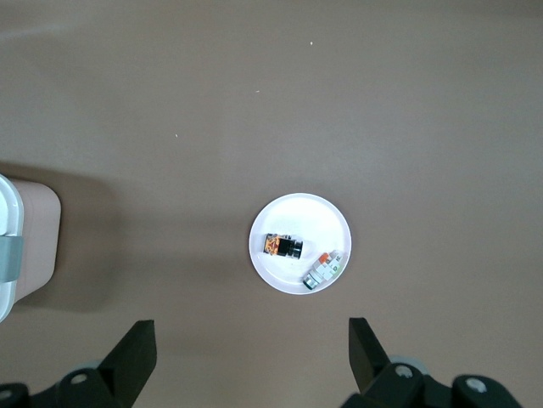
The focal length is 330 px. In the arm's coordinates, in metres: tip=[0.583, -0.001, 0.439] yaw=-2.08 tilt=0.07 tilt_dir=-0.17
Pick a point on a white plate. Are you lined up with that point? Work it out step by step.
White plate: pixel (306, 217)
Going straight down, the gripper lands at: (270, 225)
Error right in the picture ≈ 0.066 m
Error up in the picture ≈ 0.014 m
Picture right, in the arm's axes = (cos(yaw), sin(yaw)) = (cos(-2.08), sin(-2.08)) = (-0.487, -0.873)
Picture up, in the arm's axes = (-sin(yaw), cos(yaw)) = (0.873, -0.487)
Move = error right × picture right + error up × picture up = 0.066 × (-0.487, -0.873) + 0.014 × (0.873, -0.487) = (-0.020, -0.064) m
New position = tip + move = (0.583, -0.001) + (-0.020, -0.064) = (0.563, -0.065) m
Distance to move = √((-0.020)² + (-0.064)²) = 0.067 m
Lined up (within 0.02 m)? 0.067 ≥ 0.02, so no
